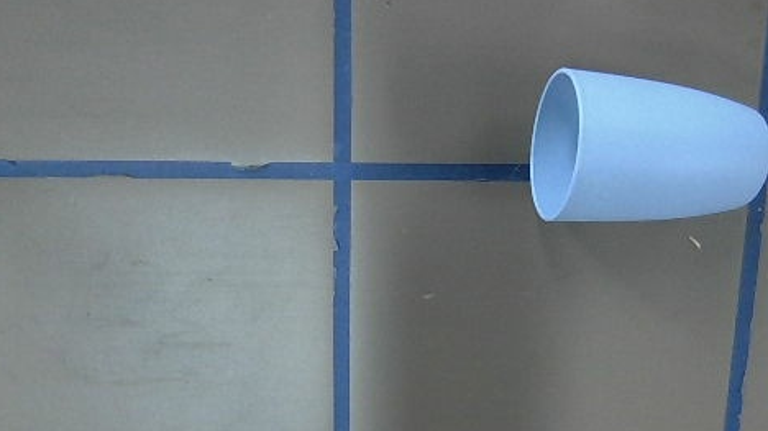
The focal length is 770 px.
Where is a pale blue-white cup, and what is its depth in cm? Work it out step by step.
Location: (629, 148)
Endpoints: (650, 81), (650, 218)
Span in pixels = 218 - 81 = 137 px
Physical span ~ 6.8 cm
Depth = focal length * physical span / span in pixels = 770 * 6.8 / 137 = 38.2 cm
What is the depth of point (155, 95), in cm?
42.7
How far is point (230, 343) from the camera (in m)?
0.456
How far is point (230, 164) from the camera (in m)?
0.434
